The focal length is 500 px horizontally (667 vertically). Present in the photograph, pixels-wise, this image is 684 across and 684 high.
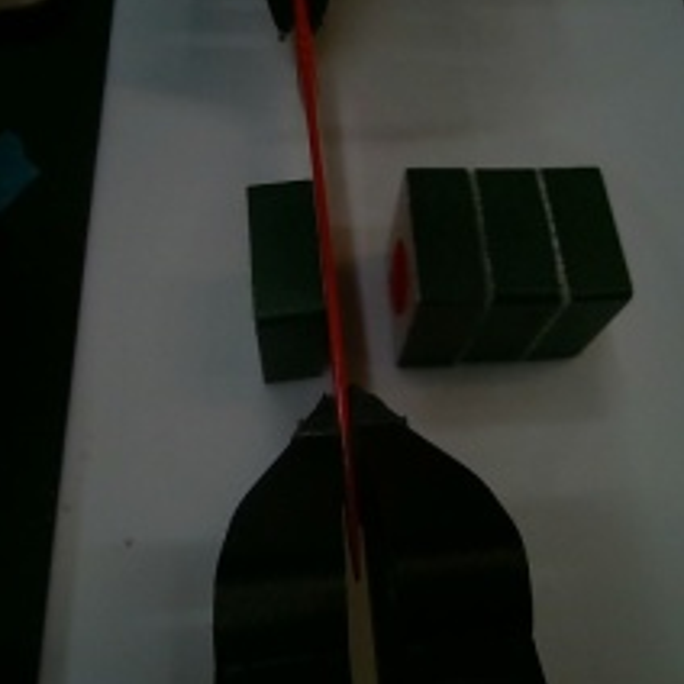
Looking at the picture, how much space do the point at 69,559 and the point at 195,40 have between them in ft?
0.567

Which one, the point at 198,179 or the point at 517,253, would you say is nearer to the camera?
the point at 517,253

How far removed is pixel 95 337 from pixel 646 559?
19.9 centimetres

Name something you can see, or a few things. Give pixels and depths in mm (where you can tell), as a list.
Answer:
- red knife (327, 233)
- white cutting board (175, 117): 212 mm
- single block (298, 279): 146 mm

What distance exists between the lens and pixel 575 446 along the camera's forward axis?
17.5cm

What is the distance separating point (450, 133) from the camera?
0.214m

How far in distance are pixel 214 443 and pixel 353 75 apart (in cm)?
13.6

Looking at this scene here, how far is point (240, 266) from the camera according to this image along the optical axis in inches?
7.50

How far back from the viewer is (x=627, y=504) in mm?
170

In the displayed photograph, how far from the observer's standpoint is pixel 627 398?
0.182m

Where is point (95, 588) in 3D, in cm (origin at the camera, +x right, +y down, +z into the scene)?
(-7.8, 5.8, 15.5)

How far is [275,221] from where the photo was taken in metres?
0.151

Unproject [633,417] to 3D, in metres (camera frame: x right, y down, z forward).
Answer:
(0.105, 0.020, 0.180)

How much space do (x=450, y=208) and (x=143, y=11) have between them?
6.79 inches

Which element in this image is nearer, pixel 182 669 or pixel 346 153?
pixel 182 669

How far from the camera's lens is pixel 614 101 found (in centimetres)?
22.5

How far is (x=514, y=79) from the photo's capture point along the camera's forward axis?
0.226 meters
